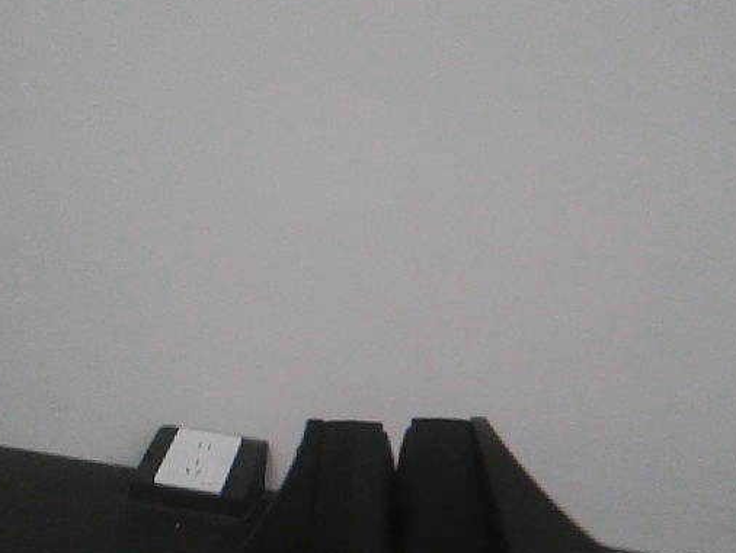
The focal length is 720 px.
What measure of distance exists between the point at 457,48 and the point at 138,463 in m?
0.679

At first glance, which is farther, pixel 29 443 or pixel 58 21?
pixel 29 443

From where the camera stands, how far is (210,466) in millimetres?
916

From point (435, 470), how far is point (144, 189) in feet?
2.930

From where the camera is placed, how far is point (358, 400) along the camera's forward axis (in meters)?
0.931

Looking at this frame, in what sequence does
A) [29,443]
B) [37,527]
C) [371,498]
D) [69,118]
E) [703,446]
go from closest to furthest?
[371,498]
[37,527]
[703,446]
[69,118]
[29,443]

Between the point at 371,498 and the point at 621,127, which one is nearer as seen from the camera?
the point at 371,498

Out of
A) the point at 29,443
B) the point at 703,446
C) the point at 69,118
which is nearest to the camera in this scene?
the point at 703,446

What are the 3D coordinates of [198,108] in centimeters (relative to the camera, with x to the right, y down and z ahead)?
(-21.1, -21.0, 91.3)

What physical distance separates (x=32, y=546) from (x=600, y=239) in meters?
0.718

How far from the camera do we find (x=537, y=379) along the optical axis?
89.1 centimetres

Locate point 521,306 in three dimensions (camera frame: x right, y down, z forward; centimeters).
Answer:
(18.9, 3.7, 88.2)

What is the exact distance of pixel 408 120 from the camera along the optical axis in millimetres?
876

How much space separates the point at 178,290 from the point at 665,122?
0.634 m

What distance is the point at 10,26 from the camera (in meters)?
0.935

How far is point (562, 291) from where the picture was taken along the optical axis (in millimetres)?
872

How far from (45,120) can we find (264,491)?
0.555 meters

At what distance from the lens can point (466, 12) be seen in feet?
2.786

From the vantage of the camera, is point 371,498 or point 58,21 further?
point 58,21

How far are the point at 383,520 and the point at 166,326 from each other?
2.962 feet

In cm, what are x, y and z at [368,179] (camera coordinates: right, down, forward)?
(0.1, -12.0, 89.2)

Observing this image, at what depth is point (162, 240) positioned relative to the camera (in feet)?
3.087

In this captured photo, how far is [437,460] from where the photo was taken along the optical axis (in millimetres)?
107
